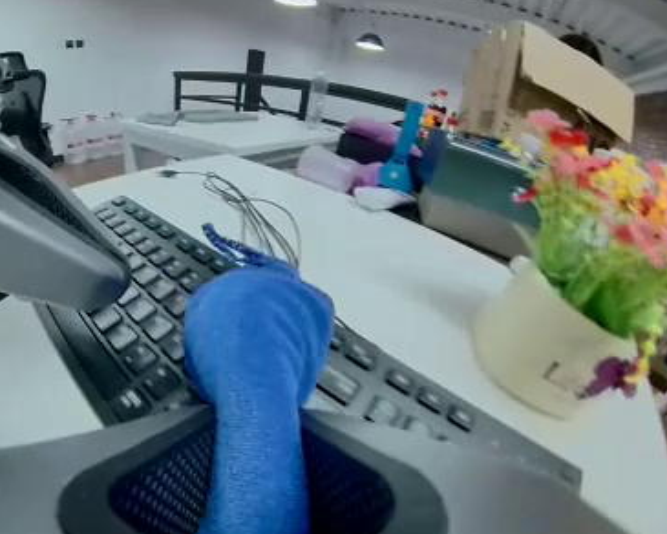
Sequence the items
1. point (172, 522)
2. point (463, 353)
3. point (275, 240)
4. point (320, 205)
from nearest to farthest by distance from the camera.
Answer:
point (172, 522) → point (463, 353) → point (275, 240) → point (320, 205)

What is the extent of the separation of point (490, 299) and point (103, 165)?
3.417m

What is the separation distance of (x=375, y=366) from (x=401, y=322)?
0.278ft

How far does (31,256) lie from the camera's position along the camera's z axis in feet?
0.185

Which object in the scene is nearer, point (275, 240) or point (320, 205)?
point (275, 240)

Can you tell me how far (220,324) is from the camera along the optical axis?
0.104m

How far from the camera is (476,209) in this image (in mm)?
385

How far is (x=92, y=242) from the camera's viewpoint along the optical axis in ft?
0.274

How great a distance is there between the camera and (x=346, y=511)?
6.4cm

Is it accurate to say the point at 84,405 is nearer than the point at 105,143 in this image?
Yes

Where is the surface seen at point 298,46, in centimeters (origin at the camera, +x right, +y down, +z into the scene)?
(-41.9, -402.6, 429.3)

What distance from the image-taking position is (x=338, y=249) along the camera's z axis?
0.297 meters

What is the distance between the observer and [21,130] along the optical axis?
80.4cm

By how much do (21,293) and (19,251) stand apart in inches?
0.71

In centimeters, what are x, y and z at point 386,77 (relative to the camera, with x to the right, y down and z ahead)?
(113.5, -348.8, 471.7)

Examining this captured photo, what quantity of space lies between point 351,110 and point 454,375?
476.2 centimetres

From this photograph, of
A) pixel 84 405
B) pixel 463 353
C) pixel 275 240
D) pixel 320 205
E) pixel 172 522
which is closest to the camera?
pixel 172 522

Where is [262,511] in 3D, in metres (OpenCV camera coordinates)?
(-0.016, 0.068, 0.060)

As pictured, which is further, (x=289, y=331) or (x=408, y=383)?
(x=408, y=383)

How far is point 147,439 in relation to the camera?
0.185 ft

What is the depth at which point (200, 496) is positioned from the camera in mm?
66

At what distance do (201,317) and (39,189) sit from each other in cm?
10.0

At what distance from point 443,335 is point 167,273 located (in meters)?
0.219
